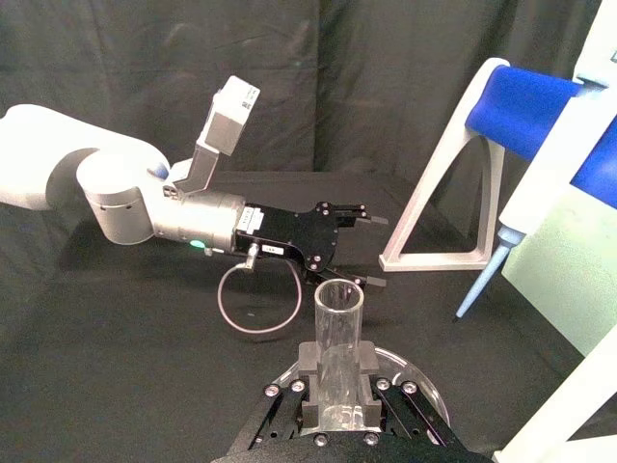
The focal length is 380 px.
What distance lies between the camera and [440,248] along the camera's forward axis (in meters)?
0.59

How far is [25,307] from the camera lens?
0.41 metres

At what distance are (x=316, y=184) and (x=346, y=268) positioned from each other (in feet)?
0.91

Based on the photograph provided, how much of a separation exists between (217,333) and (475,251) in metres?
0.39

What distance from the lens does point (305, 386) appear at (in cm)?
13.8

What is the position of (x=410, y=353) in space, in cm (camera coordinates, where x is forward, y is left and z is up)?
(40.9, -11.1, -13.1)

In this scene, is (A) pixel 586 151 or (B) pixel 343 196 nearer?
(A) pixel 586 151

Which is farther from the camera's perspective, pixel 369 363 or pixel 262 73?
pixel 262 73

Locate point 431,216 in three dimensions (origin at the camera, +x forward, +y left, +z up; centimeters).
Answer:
(67.9, -22.1, 2.8)

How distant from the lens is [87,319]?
403mm

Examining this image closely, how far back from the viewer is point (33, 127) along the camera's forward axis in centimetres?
36.3

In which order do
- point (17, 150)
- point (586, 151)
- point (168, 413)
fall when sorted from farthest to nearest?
point (17, 150)
point (168, 413)
point (586, 151)

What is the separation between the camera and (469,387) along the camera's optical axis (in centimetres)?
37.6

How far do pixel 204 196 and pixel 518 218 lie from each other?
272 millimetres

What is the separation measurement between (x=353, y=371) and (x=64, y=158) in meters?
0.35

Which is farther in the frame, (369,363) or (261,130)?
(261,130)

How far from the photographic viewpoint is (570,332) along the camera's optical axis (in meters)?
0.78

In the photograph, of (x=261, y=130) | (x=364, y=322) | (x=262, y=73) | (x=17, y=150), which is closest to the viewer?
(x=17, y=150)

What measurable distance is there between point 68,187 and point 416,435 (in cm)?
39.0

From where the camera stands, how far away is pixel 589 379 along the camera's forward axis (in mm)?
244

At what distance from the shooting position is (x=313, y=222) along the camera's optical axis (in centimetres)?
38.1

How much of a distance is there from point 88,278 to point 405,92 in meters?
0.64

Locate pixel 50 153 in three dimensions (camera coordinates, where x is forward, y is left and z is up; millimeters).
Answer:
(356, 243, 74)
